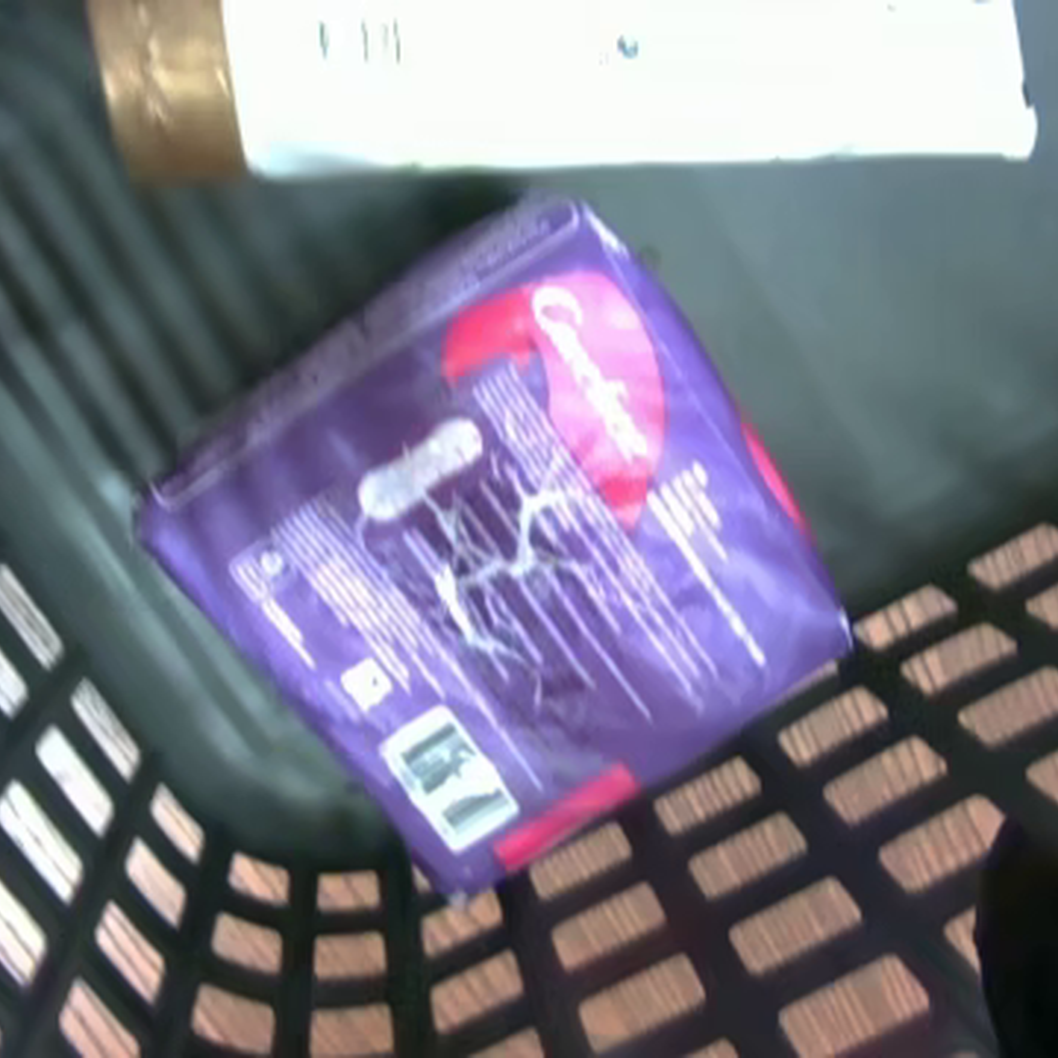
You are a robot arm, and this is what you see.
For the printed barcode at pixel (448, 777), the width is two centimetres.
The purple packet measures twelve centimetres across.
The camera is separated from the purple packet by twenty-one centimetres.
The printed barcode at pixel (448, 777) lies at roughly twenty-two centimetres from the camera.
